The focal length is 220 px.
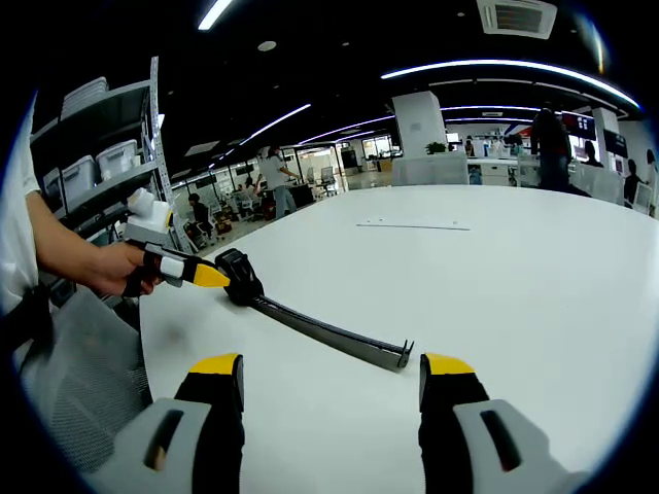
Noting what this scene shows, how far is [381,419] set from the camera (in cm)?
12.7

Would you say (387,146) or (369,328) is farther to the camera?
(387,146)

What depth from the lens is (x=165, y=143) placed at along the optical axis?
3.012 metres

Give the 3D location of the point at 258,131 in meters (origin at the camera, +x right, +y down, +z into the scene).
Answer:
(-1.816, -3.002, 4.486)

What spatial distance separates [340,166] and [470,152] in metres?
3.157

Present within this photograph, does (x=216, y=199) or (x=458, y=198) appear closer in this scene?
(x=458, y=198)

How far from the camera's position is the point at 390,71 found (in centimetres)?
278.1

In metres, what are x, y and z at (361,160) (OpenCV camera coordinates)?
(0.719, -2.371, 5.097)

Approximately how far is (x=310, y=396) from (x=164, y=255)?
0.243 meters

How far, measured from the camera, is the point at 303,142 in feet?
16.785

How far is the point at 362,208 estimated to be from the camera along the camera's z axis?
0.749m

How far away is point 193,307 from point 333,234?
1.221 ft

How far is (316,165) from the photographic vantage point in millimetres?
5227

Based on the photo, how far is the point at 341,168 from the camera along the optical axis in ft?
16.860

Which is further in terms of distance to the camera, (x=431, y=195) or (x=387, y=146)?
(x=387, y=146)

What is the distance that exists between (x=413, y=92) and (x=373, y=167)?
2254mm

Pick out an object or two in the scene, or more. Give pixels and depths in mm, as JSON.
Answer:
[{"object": "hook", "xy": [403, 355], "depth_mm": 164}]

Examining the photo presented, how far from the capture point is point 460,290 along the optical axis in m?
0.239
